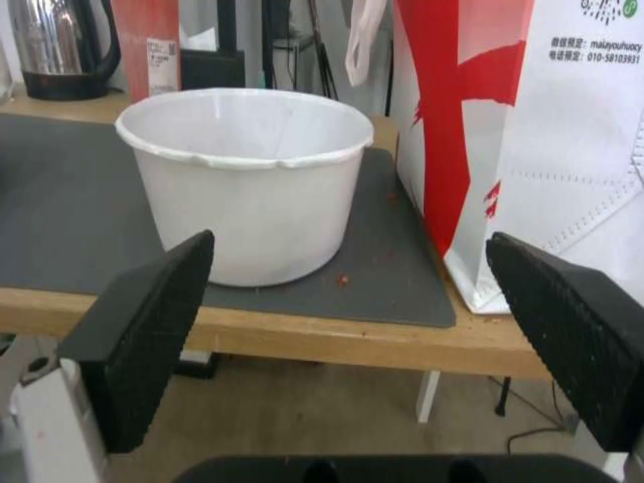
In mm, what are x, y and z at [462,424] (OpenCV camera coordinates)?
(510, 507, 1183)

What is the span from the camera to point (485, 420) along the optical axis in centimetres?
121.2

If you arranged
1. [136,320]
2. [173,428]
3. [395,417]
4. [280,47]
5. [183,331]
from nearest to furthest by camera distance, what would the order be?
1. [136,320]
2. [183,331]
3. [173,428]
4. [395,417]
5. [280,47]

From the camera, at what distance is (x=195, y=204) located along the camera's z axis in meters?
0.239

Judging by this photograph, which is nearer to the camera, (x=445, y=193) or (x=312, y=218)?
(x=312, y=218)

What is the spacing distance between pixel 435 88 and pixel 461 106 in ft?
0.108

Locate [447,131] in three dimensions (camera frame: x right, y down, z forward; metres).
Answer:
(0.106, -0.070, 0.278)

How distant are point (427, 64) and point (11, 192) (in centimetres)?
46.8

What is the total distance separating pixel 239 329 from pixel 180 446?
0.952 meters

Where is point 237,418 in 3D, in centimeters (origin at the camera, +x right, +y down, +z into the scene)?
(-29.2, 45.5, 110.4)

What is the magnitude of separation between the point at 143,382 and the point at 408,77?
31.2cm

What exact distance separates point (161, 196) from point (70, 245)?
0.128 metres

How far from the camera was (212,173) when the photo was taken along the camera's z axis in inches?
8.82

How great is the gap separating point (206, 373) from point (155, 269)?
4.089ft

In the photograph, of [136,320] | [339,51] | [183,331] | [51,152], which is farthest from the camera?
[339,51]

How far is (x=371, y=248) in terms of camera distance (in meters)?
0.346

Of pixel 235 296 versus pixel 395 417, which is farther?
pixel 395 417

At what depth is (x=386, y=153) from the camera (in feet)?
1.983

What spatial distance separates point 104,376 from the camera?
66 millimetres

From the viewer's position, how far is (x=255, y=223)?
0.798 feet

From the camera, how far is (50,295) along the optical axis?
0.259 meters

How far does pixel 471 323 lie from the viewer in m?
0.272

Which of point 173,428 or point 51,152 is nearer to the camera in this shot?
point 51,152
